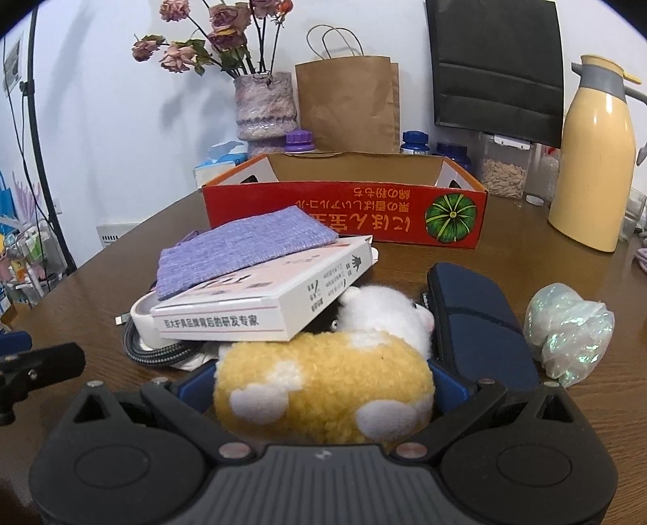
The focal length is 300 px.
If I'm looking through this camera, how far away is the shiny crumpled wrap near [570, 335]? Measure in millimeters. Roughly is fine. 132
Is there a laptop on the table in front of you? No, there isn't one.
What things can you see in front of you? A yellow and white plush toy, a white box with a folded cloth on it, a dark blue case, a shiny crumpled wrap, a red box, a paper bag, a vase of flowers and a yellow jug are on a brown table.
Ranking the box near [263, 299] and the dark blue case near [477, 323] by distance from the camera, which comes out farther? dark blue case
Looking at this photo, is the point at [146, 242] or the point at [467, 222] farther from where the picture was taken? point at [146, 242]
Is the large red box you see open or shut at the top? Open at the top.
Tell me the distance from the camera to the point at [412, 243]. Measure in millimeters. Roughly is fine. 327
